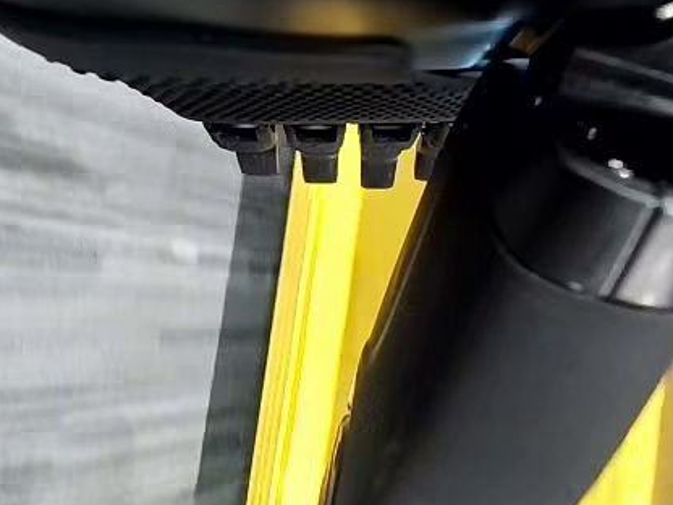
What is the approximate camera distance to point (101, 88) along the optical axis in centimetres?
63.2

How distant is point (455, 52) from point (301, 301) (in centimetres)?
59.6

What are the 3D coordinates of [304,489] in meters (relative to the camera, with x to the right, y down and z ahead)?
(-0.040, 0.313, 0.679)

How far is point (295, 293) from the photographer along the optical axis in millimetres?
650

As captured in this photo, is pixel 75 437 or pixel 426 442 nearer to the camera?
pixel 426 442

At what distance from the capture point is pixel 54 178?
0.608 m

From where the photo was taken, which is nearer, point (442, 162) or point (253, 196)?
point (442, 162)

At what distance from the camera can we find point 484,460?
0.072 metres

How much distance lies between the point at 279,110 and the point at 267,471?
641 mm

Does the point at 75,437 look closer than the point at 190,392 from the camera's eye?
Yes

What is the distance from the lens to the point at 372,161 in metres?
0.180

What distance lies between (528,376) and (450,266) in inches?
0.68

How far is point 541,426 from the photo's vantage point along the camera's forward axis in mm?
68

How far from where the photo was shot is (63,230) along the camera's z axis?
2.043 feet

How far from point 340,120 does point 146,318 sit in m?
0.674

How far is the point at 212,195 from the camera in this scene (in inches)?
29.99

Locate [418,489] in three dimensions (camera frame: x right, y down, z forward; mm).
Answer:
(12, 35, 76)

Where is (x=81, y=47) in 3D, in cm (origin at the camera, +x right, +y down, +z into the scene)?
(-3.2, -2.6, 6.2)

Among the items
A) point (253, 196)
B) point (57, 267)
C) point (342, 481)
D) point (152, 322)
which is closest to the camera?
point (342, 481)

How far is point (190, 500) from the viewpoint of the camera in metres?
0.795

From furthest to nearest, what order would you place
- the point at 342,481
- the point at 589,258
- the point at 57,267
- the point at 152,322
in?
the point at 152,322 → the point at 57,267 → the point at 342,481 → the point at 589,258

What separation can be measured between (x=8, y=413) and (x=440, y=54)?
2.315ft
